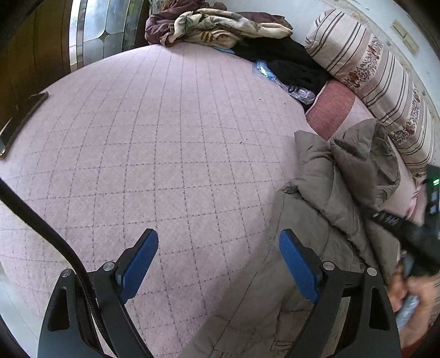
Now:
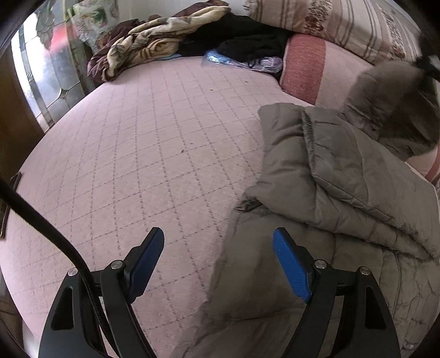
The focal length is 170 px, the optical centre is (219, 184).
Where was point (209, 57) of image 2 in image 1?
[259, 67]
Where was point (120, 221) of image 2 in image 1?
[187, 180]
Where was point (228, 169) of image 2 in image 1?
[270, 170]
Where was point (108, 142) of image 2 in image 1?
[171, 105]
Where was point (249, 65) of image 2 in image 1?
[289, 90]
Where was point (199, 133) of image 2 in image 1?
[252, 133]
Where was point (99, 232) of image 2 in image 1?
[162, 185]
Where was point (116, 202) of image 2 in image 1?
[183, 163]
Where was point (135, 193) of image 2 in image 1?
[202, 161]
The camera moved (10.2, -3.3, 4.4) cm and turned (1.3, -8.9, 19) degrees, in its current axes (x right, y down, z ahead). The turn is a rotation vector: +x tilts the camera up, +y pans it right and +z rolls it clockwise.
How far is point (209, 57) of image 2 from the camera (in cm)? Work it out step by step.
Match in image 1: (259, 67)
Lens distortion: too large to triangulate
Depth ≈ 41.0 cm
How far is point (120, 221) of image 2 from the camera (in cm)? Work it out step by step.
Match in image 1: (187, 180)
Lens distortion: too large to triangulate
Depth ≈ 15.8 cm
